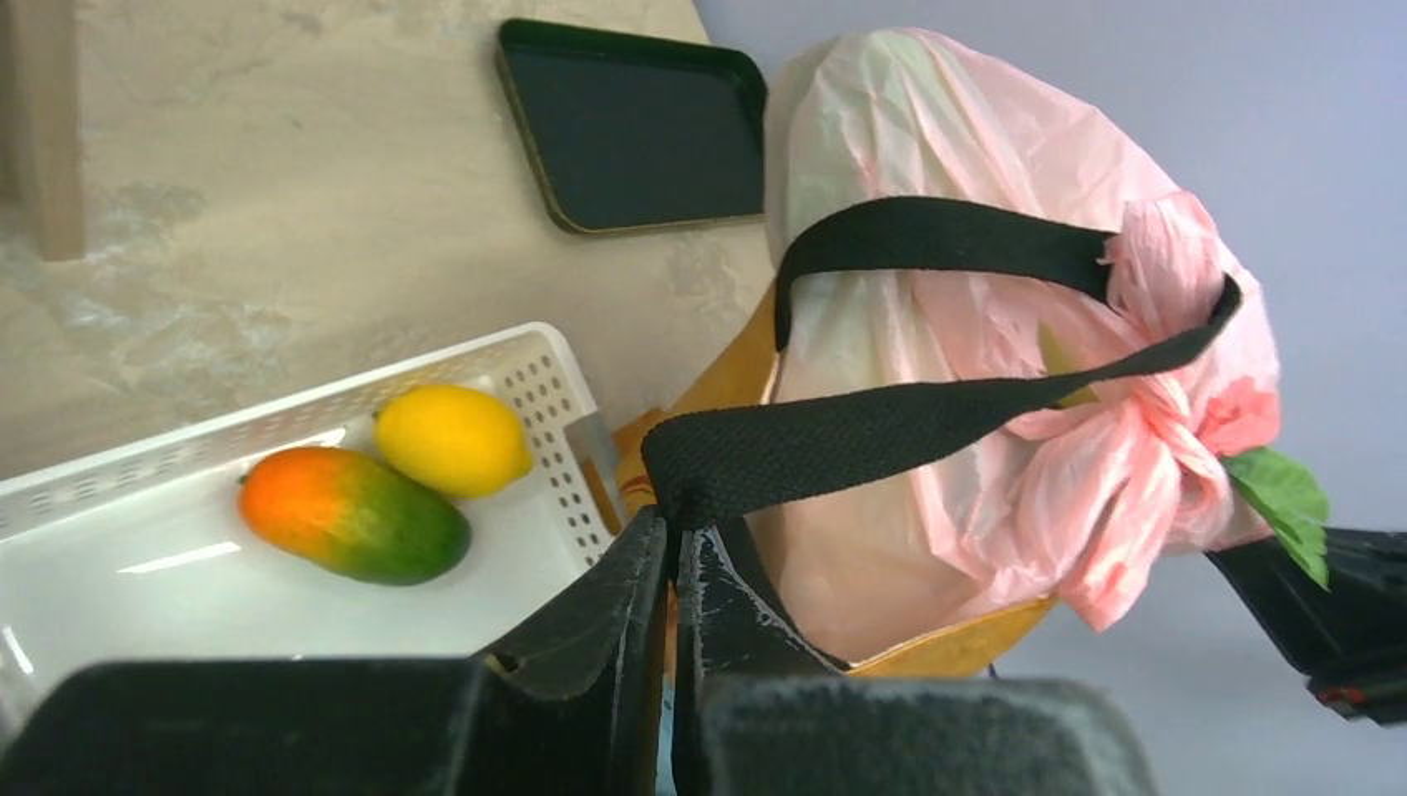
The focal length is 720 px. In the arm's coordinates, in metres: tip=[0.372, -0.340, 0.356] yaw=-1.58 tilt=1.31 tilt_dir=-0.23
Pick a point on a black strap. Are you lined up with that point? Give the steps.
Black strap: at (745, 460)
Spot straight below the gripper: (318, 628)
Offset right in the picture ≈ 0.004 m
Offset up in the picture ≈ 0.009 m
Picture right, in the arm's axes = (cos(yaw), sin(yaw)) = (cos(-1.58), sin(-1.58)) = (-0.009, -1.000)
Picture up, in the arm's axes = (-sin(yaw), cos(yaw)) = (1.000, -0.009)
Move = offset right × picture right + offset up × picture up = 0.004 × (-0.009, -1.000) + 0.009 × (1.000, -0.009) = (0.009, -0.004) m
Goal = tip + move = (0.372, -0.340) + (0.009, -0.004) = (0.381, -0.344) m
Length of the move = √(0.009² + (-0.004)²) = 0.010 m
Lined up (within 0.02 m)? 0.010 < 0.02, so yes
